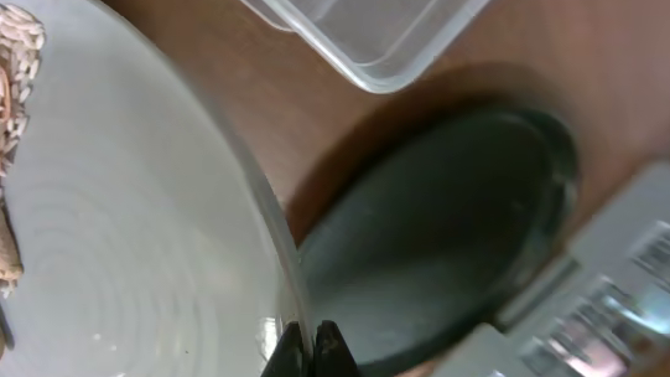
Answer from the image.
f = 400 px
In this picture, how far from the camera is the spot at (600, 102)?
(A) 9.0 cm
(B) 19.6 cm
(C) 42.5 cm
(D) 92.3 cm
C

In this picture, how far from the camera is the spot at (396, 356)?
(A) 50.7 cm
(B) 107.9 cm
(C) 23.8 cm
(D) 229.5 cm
A

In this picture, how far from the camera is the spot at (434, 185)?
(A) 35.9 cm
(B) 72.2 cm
A

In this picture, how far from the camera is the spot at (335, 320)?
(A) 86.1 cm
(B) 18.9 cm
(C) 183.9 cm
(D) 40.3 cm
D

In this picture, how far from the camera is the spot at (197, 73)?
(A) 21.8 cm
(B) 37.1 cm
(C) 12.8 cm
A

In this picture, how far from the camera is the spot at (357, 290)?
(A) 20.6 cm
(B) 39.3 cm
B

